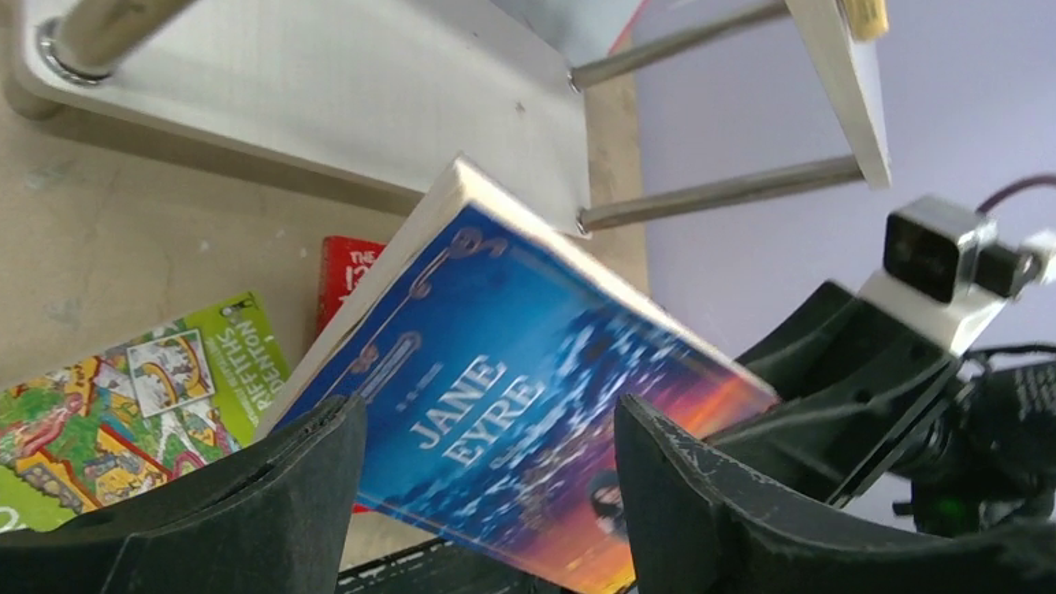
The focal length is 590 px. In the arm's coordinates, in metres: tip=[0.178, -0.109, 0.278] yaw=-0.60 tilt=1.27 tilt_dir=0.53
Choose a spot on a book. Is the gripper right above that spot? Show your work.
Book: at (491, 338)
Going straight down, the gripper lands at: (98, 418)
Gap right in the picture ≈ 0.045 m
Gap up in the picture ≈ 0.027 m
Picture right, in the arm's axes = (cos(yaw), sin(yaw)) = (cos(-0.60), sin(-0.60)) = (0.825, -0.565)
Picture up, in the arm's axes = (-sin(yaw), cos(yaw)) = (0.565, 0.825)
Move = gap right × picture right + gap up × picture up = 0.045 × (0.825, -0.565) + 0.027 × (0.565, 0.825) = (0.052, -0.003) m
New position = tip + move = (0.178, -0.109) + (0.052, -0.003) = (0.230, -0.112) m
Length of the move = √(0.052² + (-0.003)²) = 0.052 m
Lined up (within 0.02 m)? 0.052 ≥ 0.02, so no
